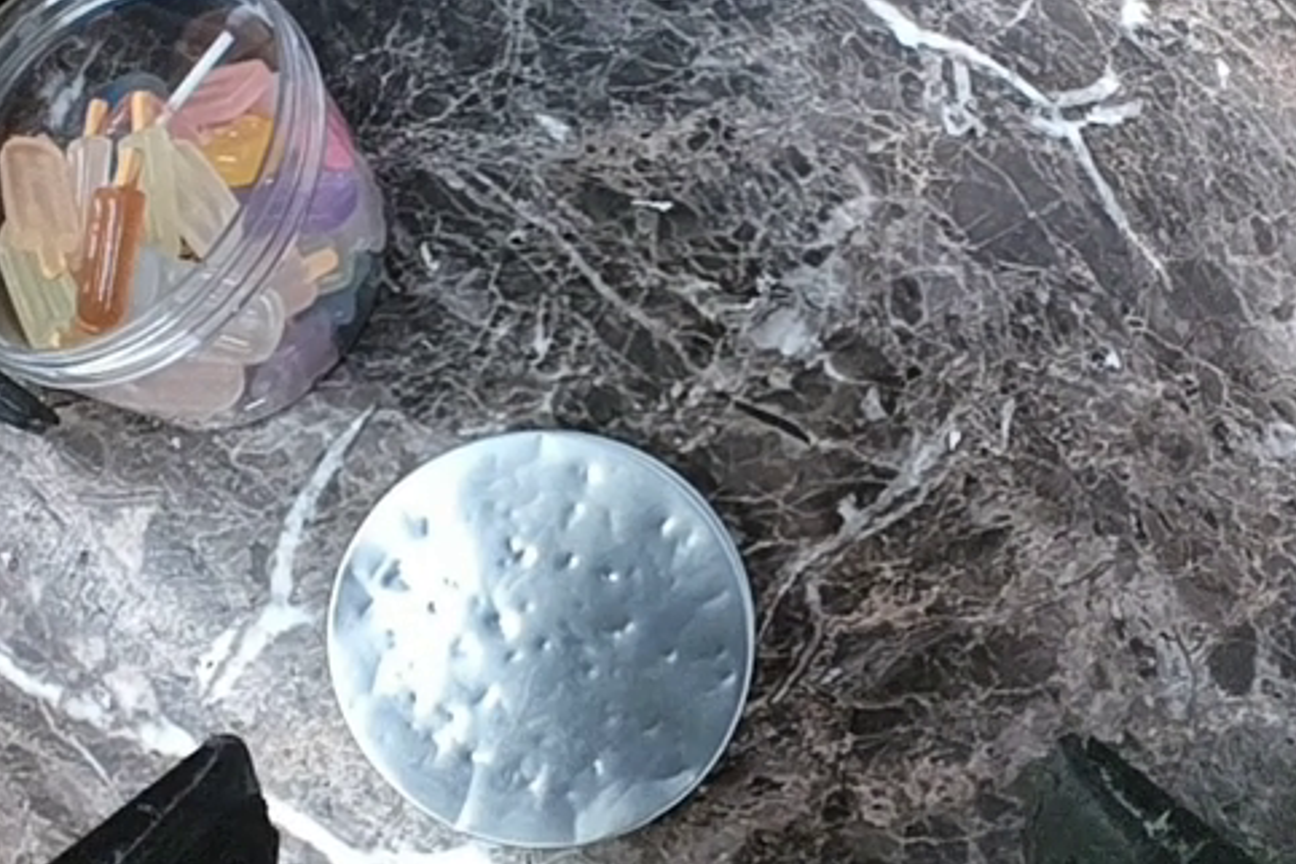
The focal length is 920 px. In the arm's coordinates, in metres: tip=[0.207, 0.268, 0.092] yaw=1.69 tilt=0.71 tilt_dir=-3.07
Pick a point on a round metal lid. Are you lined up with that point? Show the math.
Round metal lid: pixel (543, 634)
Where the gripper would land if lowered vertically: (633, 710)
Error right in the image ≈ -0.017 m
Error up in the image ≈ 0.014 m
Image right, in the arm's axes = (cos(yaw), sin(yaw)) = (cos(1.69), sin(1.69)) = (-0.119, 0.993)
Image up, in the arm's axes = (-sin(yaw), cos(yaw)) = (-0.993, -0.119)
Move = error right · image right + error up · image up = -0.017 · (-0.119, 0.993) + 0.014 · (-0.993, -0.119) = (-0.012, -0.019) m
Goal = tip + move = (0.207, 0.268) + (-0.012, -0.019) = (0.195, 0.249) m
Distance to move = √((-0.012)² + (-0.019)²) = 0.022 m
Lined up (within 0.02 m)? 0.022 ≥ 0.02, so no
